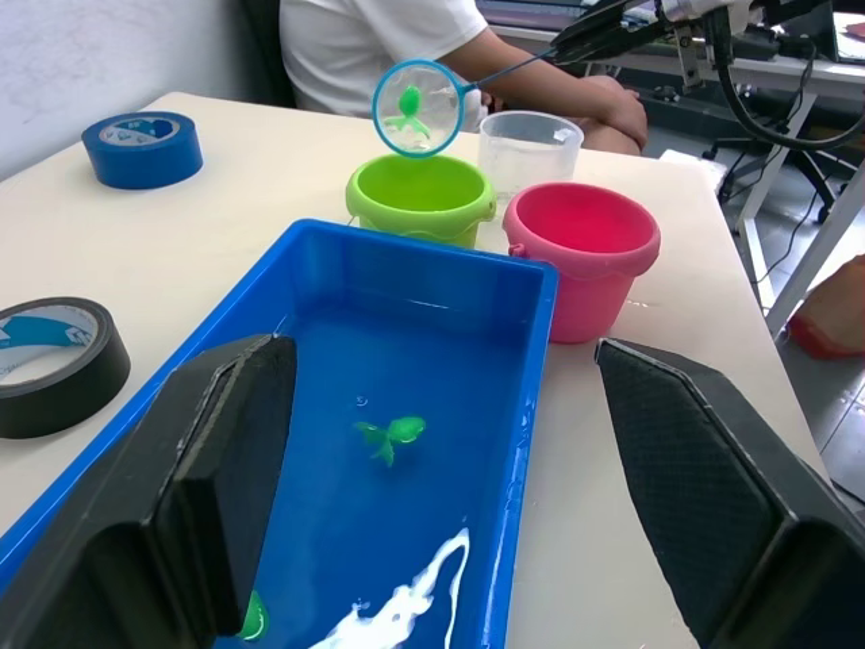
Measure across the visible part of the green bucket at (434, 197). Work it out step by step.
True size ≈ 10.9 cm
Opposite edges: (349, 181), (495, 209)
Size in the image = √((495 − 349)² + (209 − 181)²) = 149 px
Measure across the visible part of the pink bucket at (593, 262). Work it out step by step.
True size ≈ 11.1 cm
Opposite edges: (556, 182), (618, 313)
Size in the image = √((618 − 556)² + (313 − 182)²) = 145 px
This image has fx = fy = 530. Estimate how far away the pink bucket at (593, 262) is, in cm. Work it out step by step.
Depth = focal length × true size / size in the image = 530 × 11.1 / 145 = 40.6 cm
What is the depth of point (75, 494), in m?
0.06
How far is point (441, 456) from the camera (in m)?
0.29
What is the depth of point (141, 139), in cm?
58.5
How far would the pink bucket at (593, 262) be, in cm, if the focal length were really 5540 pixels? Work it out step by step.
Depth = focal length × true size / size in the image = 5540 × 11.1 / 145 = 424.1 cm
